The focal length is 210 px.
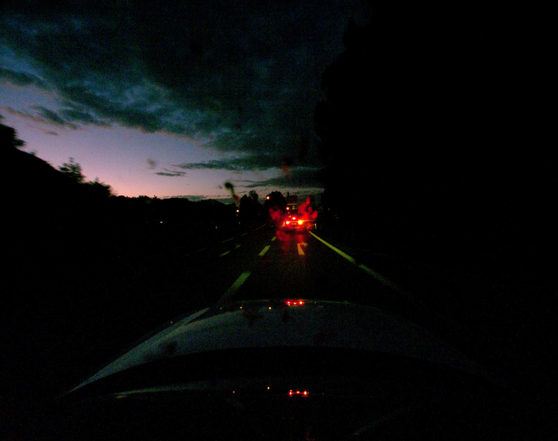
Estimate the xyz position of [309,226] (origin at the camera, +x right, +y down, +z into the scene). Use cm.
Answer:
(427, 113, 3325)

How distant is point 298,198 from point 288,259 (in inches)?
1670

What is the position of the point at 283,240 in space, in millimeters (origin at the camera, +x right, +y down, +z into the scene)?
(30, 1505, 15063)

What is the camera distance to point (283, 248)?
1094 centimetres

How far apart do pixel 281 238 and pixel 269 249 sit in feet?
18.9

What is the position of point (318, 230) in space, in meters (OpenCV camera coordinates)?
(4.26, 1.37, 25.11)

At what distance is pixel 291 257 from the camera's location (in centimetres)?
852

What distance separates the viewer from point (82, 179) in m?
29.9

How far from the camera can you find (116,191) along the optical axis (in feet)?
116

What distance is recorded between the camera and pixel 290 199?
4988cm

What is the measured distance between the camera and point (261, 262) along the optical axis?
7481 millimetres

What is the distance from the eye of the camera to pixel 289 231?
23.6 m

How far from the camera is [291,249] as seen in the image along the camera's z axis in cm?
1069

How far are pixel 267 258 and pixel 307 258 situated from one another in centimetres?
159

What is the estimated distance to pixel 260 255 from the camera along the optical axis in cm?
900
